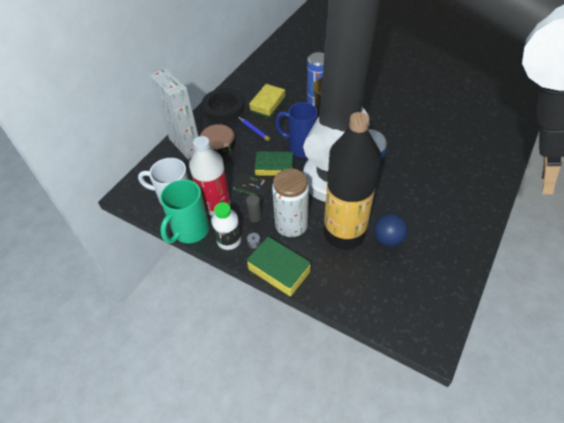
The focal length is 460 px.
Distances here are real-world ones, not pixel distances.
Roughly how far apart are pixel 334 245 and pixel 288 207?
0.451 feet

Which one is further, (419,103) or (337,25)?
(419,103)

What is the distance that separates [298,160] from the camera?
1.094m

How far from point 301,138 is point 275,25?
37.00 inches

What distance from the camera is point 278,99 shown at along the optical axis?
1.197 meters

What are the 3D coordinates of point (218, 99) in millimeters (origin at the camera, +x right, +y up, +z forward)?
(-173, 305, 1237)

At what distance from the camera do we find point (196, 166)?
89.4 cm

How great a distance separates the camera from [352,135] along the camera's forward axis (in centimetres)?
72.8

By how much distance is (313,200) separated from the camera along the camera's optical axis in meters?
1.018

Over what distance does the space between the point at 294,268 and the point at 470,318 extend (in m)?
0.334

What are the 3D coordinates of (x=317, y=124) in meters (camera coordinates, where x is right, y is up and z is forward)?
(0.071, 0.172, 0.905)

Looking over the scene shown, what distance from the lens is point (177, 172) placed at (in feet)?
3.370

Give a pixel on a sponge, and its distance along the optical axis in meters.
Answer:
[267, 100], 1.191 meters

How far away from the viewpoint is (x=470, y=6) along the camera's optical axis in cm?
60.8

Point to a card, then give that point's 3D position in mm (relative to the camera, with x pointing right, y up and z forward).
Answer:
(251, 185), at (-70, 60, 1049)

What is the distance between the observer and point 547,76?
0.606 meters

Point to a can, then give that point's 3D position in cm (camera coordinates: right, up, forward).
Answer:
[220,138], at (-14.8, 17.5, 109.8)

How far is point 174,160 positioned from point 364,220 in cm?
43.1

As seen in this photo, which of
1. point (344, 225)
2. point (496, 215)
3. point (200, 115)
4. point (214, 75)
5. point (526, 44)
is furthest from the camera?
point (214, 75)

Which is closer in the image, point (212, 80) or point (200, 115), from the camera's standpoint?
point (200, 115)

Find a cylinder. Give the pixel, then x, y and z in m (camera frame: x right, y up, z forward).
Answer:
(254, 208), at (-0.058, 0.006, 0.947)
